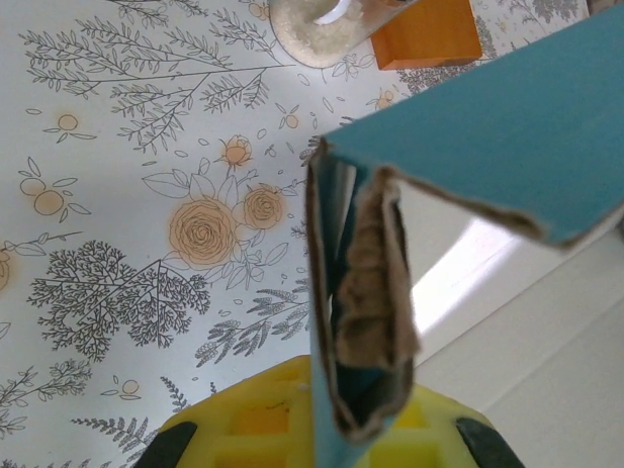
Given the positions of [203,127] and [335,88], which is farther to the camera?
[335,88]

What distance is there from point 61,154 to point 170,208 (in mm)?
59

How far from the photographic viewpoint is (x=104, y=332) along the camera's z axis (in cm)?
20.3

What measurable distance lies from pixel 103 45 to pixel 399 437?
23.9 centimetres

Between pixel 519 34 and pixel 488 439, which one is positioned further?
pixel 519 34

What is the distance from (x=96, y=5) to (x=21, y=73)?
0.06 metres

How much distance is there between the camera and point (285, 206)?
0.26m

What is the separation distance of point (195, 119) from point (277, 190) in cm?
6.6

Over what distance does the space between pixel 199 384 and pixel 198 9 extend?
22.6cm

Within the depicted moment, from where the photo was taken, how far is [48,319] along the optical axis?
19.1 cm

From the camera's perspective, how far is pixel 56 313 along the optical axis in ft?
0.63

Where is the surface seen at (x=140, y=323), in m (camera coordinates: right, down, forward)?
(-0.092, 0.048, 0.212)

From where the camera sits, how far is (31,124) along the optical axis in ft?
0.64

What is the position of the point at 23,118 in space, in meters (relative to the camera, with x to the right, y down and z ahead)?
(-0.140, -0.056, 0.192)

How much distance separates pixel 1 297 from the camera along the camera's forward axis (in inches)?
7.18

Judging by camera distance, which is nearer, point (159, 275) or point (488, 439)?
point (488, 439)

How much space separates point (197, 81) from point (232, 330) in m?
0.15

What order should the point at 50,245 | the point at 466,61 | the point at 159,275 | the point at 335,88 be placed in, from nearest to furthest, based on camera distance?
the point at 50,245 < the point at 159,275 < the point at 335,88 < the point at 466,61

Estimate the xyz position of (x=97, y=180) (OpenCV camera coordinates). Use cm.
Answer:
(-11.2, -2.8, 20.7)

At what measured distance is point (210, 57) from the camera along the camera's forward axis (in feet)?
0.80

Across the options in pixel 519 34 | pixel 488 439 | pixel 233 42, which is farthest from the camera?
pixel 519 34

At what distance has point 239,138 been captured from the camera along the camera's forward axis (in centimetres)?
25.0

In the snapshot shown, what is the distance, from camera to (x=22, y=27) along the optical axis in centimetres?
19.5
